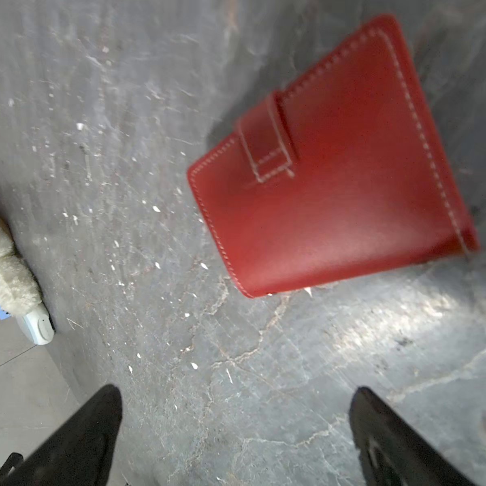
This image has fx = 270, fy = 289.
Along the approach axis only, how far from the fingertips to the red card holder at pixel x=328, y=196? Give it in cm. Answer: about 3.7 cm
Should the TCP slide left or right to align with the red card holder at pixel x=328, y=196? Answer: right
